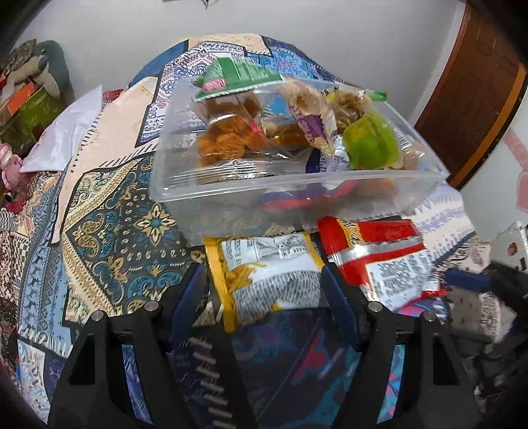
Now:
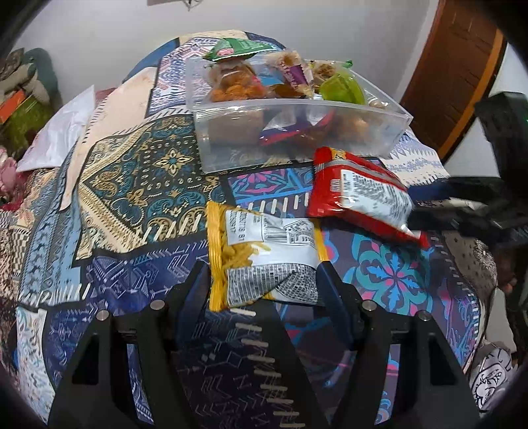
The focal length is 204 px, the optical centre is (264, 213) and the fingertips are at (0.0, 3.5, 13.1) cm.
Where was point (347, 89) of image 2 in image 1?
[379, 138]
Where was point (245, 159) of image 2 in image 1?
[240, 228]
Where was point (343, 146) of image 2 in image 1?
[363, 208]
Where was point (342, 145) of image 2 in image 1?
[363, 205]
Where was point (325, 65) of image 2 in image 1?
[352, 95]
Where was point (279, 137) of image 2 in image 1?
[284, 205]
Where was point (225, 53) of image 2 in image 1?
[214, 88]
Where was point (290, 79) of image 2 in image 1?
[304, 128]
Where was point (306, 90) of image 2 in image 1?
[324, 146]
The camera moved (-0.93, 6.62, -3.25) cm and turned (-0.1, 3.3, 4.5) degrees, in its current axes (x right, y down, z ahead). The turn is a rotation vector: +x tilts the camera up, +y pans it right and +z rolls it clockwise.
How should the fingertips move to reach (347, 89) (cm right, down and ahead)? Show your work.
Same point in image 1: (379, 138)
Lens distortion: too large to triangulate
Depth ≈ 17.2 cm
Right of the camera ≈ 8.8 cm
Down from the camera ≈ -13.0 cm
Offset = (right, down, depth) - fingertips = (8.8, -13.0, 17.2) - (0.0, 3.5, 13.1) = (8.8, -16.5, 4.1) cm
Would the fingertips close on that exact spot? no
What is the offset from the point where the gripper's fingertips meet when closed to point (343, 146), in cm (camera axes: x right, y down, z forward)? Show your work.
Same point in image 1: (363, 208)
Lens distortion: too large to triangulate
Depth ≈ 20.6 cm
Right of the camera ≈ 8.8 cm
Down from the camera ≈ -7.4 cm
Offset = (right, down, depth) - fingertips = (8.8, -7.4, 20.6) - (0.0, 3.5, 13.1) = (8.8, -10.9, 7.5) cm
Would the fingertips close on that exact spot? no
